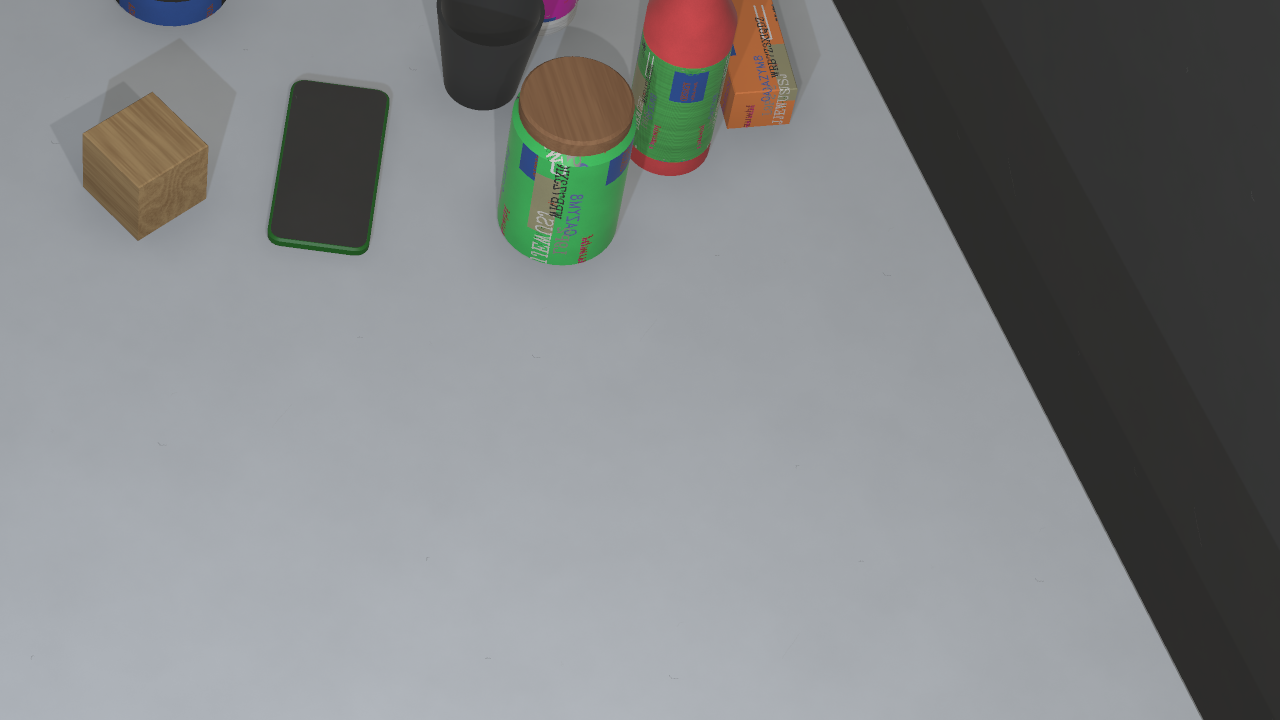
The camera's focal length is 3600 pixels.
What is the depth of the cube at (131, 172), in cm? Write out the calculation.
Actual span: about 8.3 cm
Endpoints: (94, 196), (195, 134)
Span in pixels = sqrt((195 - 94)^2 + (196 - 134)^2) = 119 px
Depth = focal length * actual span / span in pixels = 3600 * 8.3 / 119 = 251.1 cm
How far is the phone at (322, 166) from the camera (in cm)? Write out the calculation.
Actual span: about 6.7 cm
Endpoints: (279, 160), (378, 174)
Span in pixels = sqrt((378 - 279)^2 + (174 - 160)^2) = 100 px
Depth = focal length * actual span / span in pixels = 3600 * 6.7 / 100 = 241.2 cm
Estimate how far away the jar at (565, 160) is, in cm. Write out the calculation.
Actual span: about 14.5 cm
Endpoints: (546, 263), (585, 58)
Span in pixels = sqrt((585 - 546)^2 + (263 - 58)^2) = 209 px
Depth = focal length * actual span / span in pixels = 3600 * 14.5 / 209 = 249.8 cm
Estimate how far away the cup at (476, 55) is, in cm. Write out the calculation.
Actual span: about 6.0 cm
Endpoints: (441, 55), (529, 55)
Span in pixels = 529 - 441 = 88 px
Depth = focal length * actual span / span in pixels = 3600 * 6.0 / 88 = 245.5 cm
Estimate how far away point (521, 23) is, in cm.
247.9
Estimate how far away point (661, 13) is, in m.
2.367
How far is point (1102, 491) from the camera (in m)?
2.813
